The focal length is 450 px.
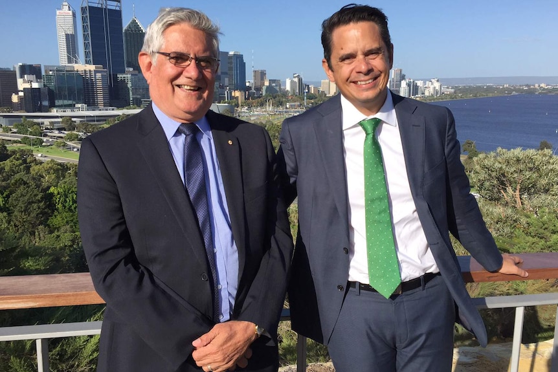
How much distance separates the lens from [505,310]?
11.8 ft

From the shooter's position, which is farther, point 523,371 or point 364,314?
point 523,371

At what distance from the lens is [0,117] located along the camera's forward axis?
79750 millimetres

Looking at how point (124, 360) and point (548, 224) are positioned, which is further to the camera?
point (548, 224)

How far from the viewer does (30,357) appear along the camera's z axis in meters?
2.73

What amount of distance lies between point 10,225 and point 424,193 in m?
23.0

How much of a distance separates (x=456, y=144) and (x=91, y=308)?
4731 mm

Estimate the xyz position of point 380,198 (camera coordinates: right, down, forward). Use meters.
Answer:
(0.29, 0.04, 1.31)

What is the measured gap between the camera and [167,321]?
3.63ft

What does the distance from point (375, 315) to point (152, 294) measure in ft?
2.03

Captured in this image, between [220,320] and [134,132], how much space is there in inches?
21.7

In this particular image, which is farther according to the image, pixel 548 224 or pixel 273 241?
pixel 548 224

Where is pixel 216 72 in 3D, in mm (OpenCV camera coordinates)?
(-176, -320, 1282)

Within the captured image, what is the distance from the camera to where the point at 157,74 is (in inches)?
47.9

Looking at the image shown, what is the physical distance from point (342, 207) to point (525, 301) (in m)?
0.80

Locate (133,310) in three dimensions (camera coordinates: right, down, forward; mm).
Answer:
(-352, 300, 1097)

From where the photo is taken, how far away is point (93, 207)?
1111 millimetres

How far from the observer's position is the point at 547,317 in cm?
426

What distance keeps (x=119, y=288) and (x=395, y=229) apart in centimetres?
78

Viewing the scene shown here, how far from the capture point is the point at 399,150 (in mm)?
1400

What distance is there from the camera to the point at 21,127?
6956 cm

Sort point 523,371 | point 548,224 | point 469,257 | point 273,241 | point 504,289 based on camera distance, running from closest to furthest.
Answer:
point 273,241
point 469,257
point 523,371
point 504,289
point 548,224

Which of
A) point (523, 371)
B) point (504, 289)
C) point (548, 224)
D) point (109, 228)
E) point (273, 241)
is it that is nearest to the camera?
point (109, 228)
